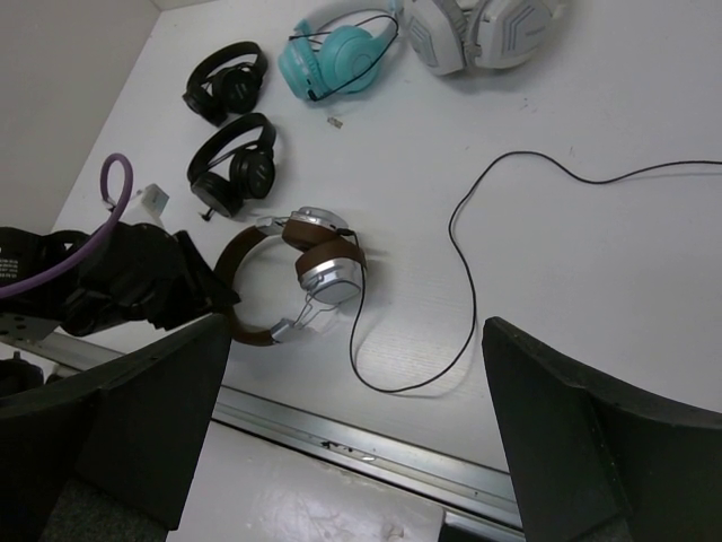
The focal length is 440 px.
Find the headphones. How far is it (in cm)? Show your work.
Position in the image: (237, 84)
Edges: (190, 108), (267, 60)
Size in the image = sqrt((267 - 190)^2 + (108 - 60)^2) = 91 px
True size ≈ 14.7 cm
Depth = focal length * true size / size in the image = 440 * 14.7 / 91 = 71.1 cm
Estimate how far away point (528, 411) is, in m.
0.106
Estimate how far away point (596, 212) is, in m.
0.448
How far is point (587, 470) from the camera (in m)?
0.077
